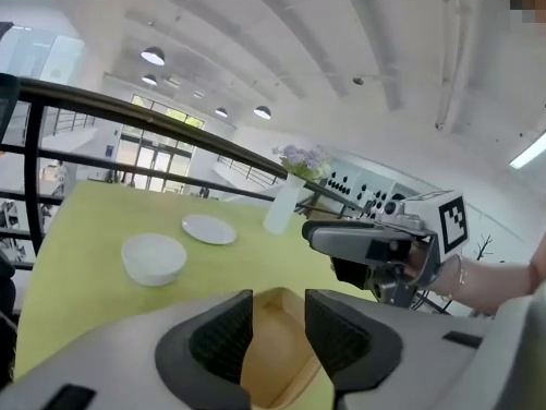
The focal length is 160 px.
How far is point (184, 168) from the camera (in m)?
4.87
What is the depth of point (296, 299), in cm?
25.5
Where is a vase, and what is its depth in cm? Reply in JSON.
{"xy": [281, 209], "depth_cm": 62.3}
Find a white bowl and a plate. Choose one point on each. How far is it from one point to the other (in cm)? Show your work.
White bowl: pixel (153, 257), depth ≈ 21.2 cm
Plate: pixel (206, 228), depth ≈ 43.1 cm
Difference across the image ≈ 2.3 cm
Depth difference = 43.1 - 21.2 = 21.9 cm
Total distance = √(difference across the image² + depth difference²) = √(2.3² + 21.9²) = 22.0 cm
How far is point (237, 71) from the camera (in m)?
3.77
